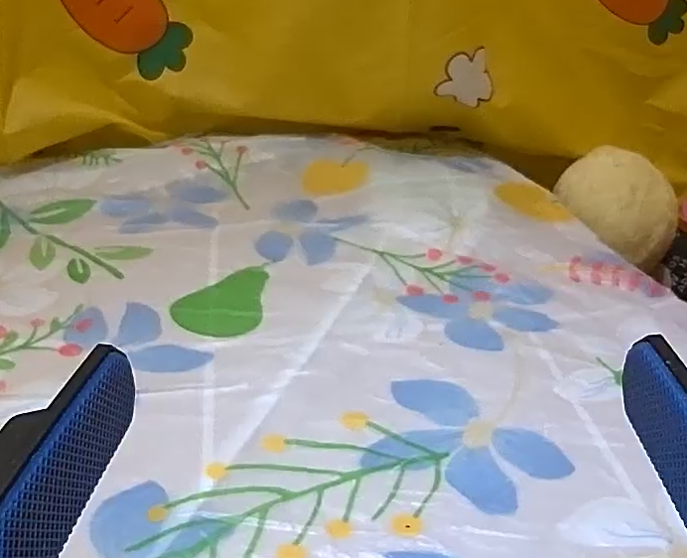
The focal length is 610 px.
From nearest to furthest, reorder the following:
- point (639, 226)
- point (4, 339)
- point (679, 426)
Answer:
point (679, 426) < point (4, 339) < point (639, 226)

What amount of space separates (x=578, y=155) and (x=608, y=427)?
441 mm

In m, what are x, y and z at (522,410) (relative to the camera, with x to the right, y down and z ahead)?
(0.096, 0.074, 0.316)

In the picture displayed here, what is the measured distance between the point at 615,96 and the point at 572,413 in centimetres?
49.8

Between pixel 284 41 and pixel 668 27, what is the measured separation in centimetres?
46.4

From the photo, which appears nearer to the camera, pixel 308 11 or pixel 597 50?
pixel 308 11

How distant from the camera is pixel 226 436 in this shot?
11.39 inches

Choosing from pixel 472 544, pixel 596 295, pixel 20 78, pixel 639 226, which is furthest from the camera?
pixel 639 226

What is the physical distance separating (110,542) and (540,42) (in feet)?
1.982

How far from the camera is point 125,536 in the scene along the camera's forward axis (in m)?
0.230

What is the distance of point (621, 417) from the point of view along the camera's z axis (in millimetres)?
309

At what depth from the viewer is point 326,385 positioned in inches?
12.89

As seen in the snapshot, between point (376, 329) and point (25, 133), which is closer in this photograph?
point (376, 329)

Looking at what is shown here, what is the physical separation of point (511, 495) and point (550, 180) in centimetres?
48.6

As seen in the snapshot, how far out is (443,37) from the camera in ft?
1.682

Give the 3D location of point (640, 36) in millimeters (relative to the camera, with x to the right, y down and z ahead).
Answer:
(357, -281, 617)

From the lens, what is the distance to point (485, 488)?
10.56 inches

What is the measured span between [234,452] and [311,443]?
3.7 cm

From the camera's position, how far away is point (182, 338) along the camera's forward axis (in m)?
0.355

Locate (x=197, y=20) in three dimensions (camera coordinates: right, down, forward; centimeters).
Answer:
(-14.7, -24.7, 53.9)

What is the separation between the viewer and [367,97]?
1.844 feet

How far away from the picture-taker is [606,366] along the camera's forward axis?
34.7 centimetres

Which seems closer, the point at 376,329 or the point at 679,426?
the point at 679,426
